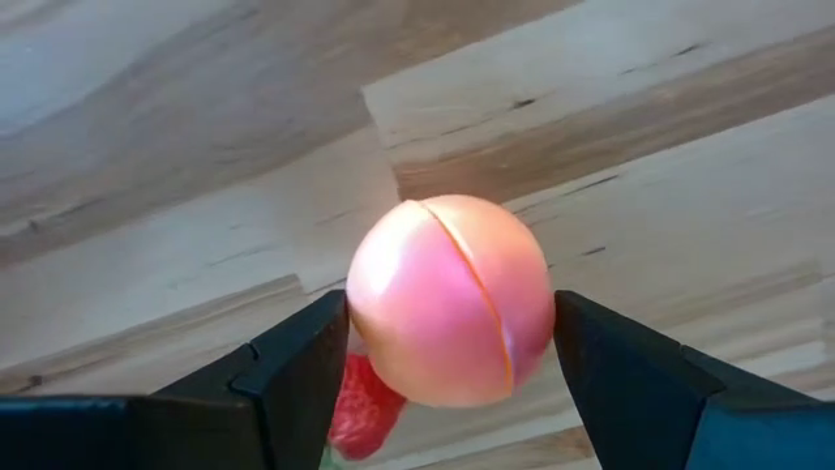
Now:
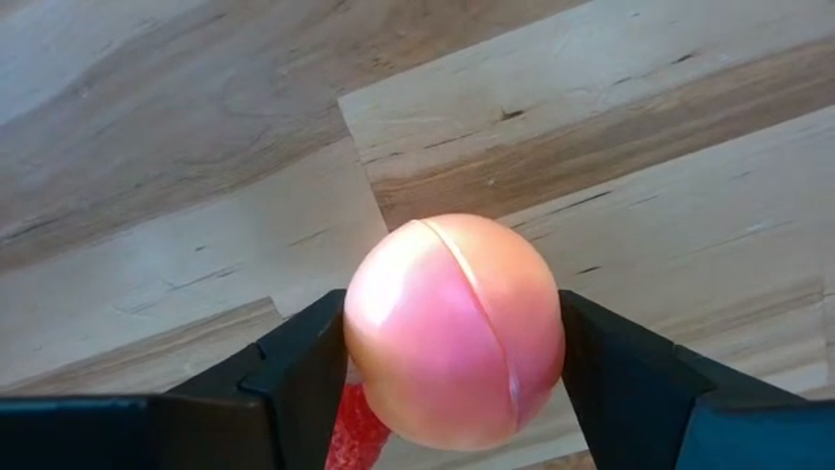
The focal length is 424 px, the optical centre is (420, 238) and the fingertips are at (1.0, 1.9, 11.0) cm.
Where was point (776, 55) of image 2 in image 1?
[777, 47]
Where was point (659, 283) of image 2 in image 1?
[664, 263]
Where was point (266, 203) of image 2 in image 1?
[295, 185]
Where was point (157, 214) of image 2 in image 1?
[194, 195]
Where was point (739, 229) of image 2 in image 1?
[740, 214]
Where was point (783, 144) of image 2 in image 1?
[784, 132]
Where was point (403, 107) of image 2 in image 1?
[422, 97]
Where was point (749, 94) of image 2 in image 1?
[750, 84]
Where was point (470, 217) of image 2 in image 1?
[467, 199]
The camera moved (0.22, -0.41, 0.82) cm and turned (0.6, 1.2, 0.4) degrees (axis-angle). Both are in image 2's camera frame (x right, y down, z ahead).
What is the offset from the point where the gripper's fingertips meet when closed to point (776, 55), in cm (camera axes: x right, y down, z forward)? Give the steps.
Match in image 1: (777, 47)
Lens distortion: small
Corrected for the turn = (777, 47) rotated by (-0.6, -1.2, -0.4) degrees = (759, 53)
Parallax in x = 759 - 776 = -17 px
Pixels from centre = 759 - 420 = 339 px
Depth = (focal length · move right - pixels from centre · move ahead) / parallax = (424 · 0.22 - 339 · 0.82) / (-17) = (93.28 - 277.98) / (-17) = -184.7 / (-17) = 10.9 cm
Right of the camera ≈ 9.3 cm
Down from the camera ≈ -4.8 cm
From the fingertips = (right, down, depth) - fingertips = (9.3, -4.8, 10.9) - (1.0, 1.9, 11.0) = (8.3, -6.7, -0.1) cm
If I closed now, would that point be between the fingertips? no
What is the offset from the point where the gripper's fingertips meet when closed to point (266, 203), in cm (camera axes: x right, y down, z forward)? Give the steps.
Match in image 1: (295, 185)
Lens distortion: small
Corrected for the turn = (295, 185) rotated by (-0.6, -1.2, -0.4) degrees = (285, 190)
Parallax in x = 285 - 266 = 19 px
Pixels from centre = 285 - 420 = -135 px
Depth = (focal length · move right - pixels from centre · move ahead) / parallax = (424 · 0.22 - (-135) · 0.82) / 19 = (93.28 - (-110.7)) / 19 = 203.98 / 19 = 10.7 cm
Right of the camera = (x - centre x) · depth / focal length = (266 - 420) · 10.7 / 424 = -3.9 cm
Down from the camera = (y - centre y) · depth / focal length = (203 - 238) · 10.7 / 424 = -0.9 cm
From the fingertips = (right, down, depth) - fingertips = (-3.9, -0.9, 10.7) - (1.0, 1.9, 11.0) = (-4.9, -2.8, -0.3) cm
If I closed now, would that point be between the fingertips? no
